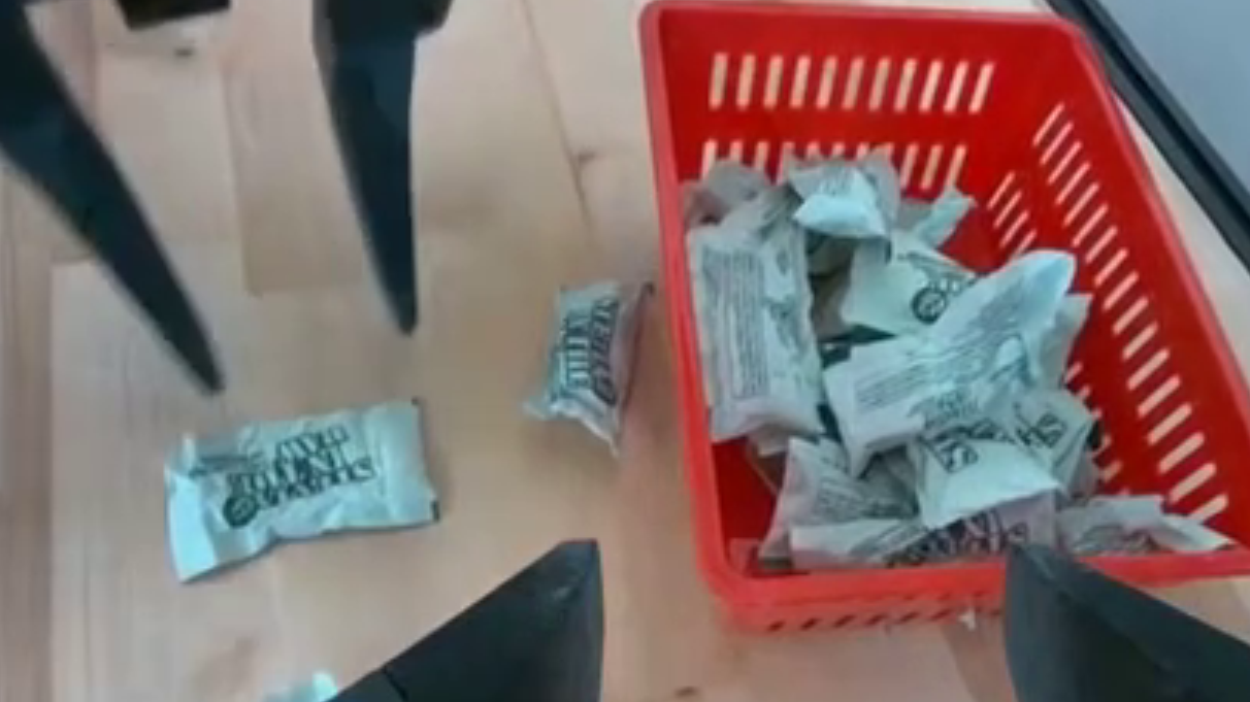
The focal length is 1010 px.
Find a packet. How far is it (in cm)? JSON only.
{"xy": [307, 477], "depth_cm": 21.8}
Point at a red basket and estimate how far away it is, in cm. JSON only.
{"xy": [781, 78], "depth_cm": 25.2}
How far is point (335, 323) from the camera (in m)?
0.245
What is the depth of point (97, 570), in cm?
20.5
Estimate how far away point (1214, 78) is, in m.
1.673
